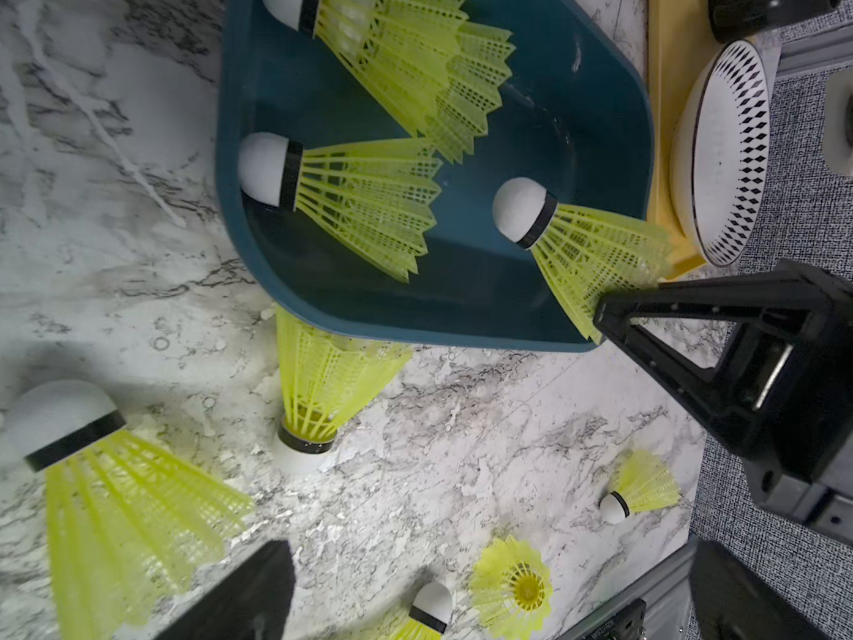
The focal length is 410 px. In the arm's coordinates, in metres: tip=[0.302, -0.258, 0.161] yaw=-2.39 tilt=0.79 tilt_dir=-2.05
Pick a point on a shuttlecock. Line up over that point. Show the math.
Shuttlecock: at (143, 517)
Going straight down, the gripper lands at: (299, 405)
Offset right in the picture ≈ -0.056 m
Offset up in the picture ≈ -0.019 m
Picture right, in the arm's axes = (cos(yaw), sin(yaw)) = (cos(-2.39), sin(-2.39)) = (-0.731, -0.683)
Picture up, in the arm's axes = (-sin(yaw), cos(yaw)) = (0.683, -0.731)
Move = offset right × picture right + offset up × picture up = -0.056 × (-0.731, -0.683) + (-0.019) × (0.683, -0.731) = (0.028, 0.052) m
New position = tip + move = (0.302, -0.258) + (0.028, 0.052) = (0.330, -0.206) m
Distance to move = √(0.028² + 0.052²) = 0.059 m
Lined up before moving (within 0.02 m)? 0.059 ≥ 0.02, so no
